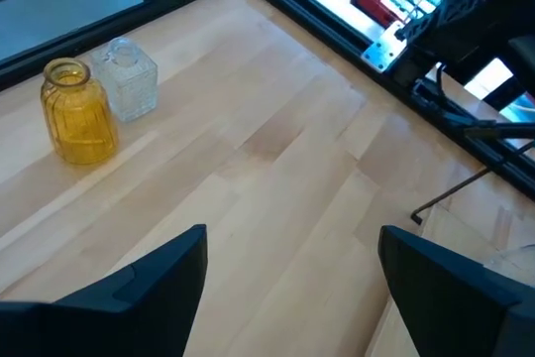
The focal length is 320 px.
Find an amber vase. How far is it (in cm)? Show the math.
Position in the image: (78, 118)
Opposite edges: (61, 58), (91, 162)
Apparent size = sqrt((91 - 61)**2 + (162 - 58)**2) = 108 px
Real size ~ 11.0 cm
Depth = focal length * real size / apparent size = 320 * 11.0 / 108 = 32.6 cm
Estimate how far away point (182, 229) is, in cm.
35.4
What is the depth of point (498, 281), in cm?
6.7
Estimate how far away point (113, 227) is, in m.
0.333
